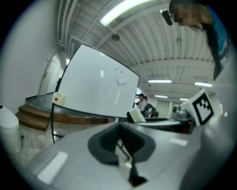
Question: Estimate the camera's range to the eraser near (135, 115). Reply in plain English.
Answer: It's roughly 14 cm from the lens.

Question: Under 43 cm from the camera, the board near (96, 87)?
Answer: no

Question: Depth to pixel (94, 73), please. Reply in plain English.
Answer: It's roughly 69 cm from the lens.

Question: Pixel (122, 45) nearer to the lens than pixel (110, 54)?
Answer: yes

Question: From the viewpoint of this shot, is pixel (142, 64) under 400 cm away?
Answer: yes

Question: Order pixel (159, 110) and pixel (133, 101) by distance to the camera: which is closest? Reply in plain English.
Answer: It's pixel (133, 101).

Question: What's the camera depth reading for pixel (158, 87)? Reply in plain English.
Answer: 374 cm or so.

